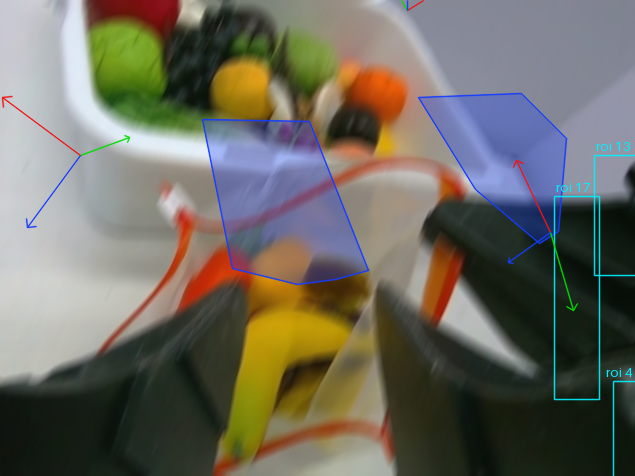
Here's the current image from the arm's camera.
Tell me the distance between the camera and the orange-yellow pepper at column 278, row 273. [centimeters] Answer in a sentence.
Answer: From the viewpoint of this photo, the orange-yellow pepper at column 278, row 273 is 30.5 centimeters away.
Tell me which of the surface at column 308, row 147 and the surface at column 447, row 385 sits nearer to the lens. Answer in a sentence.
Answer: In the comparison between the surface at column 308, row 147 and the surface at column 447, row 385, the closer to the camera is the surface at column 447, row 385.
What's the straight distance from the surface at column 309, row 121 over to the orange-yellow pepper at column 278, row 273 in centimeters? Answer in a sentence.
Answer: The distance separating the surface at column 309, row 121 and the orange-yellow pepper at column 278, row 273 is roughly 18.3 centimeters.
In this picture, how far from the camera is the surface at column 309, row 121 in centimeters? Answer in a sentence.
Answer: In camera coordinates, the surface at column 309, row 121 has a depth of 42.2 centimeters.
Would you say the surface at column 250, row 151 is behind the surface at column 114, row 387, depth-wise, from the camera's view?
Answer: yes
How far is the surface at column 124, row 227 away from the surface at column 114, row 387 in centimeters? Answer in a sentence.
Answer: The surface at column 124, row 227 and the surface at column 114, row 387 are 33.2 centimeters apart.
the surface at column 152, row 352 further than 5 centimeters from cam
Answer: yes
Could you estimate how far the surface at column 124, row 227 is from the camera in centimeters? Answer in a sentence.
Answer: In camera coordinates, the surface at column 124, row 227 has a depth of 36.3 centimeters.
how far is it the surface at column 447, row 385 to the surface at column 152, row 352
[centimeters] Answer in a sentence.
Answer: As the crow flies, the surface at column 447, row 385 to the surface at column 152, row 352 is 5.6 centimeters.
